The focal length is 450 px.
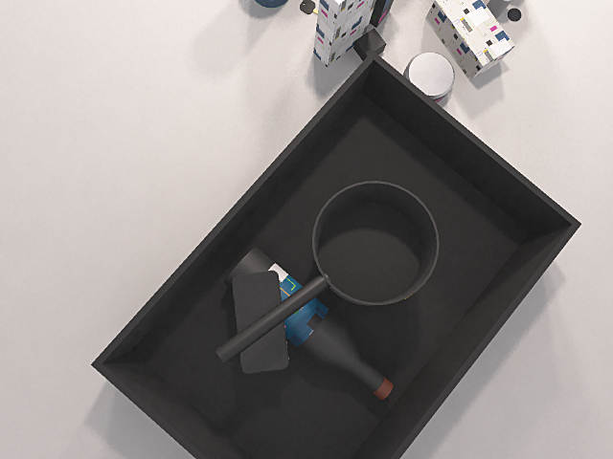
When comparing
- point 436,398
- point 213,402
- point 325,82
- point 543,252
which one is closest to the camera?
point 436,398

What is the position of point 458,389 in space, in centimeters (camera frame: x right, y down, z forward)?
(25.1, 26.5, 73.5)

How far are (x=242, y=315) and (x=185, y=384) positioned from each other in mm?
173

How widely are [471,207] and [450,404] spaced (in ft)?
1.082

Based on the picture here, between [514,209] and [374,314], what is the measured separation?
290 millimetres

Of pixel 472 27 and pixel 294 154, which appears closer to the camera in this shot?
pixel 294 154

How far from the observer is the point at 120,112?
0.762m

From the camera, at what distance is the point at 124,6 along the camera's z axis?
0.783m

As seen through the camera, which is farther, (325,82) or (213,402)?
(325,82)

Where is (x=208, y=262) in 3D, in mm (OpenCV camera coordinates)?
(-160, 54, 727)

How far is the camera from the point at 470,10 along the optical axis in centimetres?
75.1

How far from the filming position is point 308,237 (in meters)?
0.749

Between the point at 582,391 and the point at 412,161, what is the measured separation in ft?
1.574

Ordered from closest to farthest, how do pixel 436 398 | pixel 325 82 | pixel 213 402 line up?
pixel 436 398 → pixel 213 402 → pixel 325 82

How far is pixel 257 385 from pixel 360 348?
0.585 ft

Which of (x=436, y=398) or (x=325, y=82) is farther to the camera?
(x=325, y=82)

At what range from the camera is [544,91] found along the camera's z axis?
31.50 inches

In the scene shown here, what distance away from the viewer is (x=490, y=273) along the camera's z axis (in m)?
0.756

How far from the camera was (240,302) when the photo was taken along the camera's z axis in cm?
65.1

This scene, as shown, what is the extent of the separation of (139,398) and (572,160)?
0.801m

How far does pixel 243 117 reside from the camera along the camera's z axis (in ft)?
2.527

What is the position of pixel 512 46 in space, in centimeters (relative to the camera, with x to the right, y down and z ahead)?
(34.6, -30.8, 74.8)

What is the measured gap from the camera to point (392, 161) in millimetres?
770
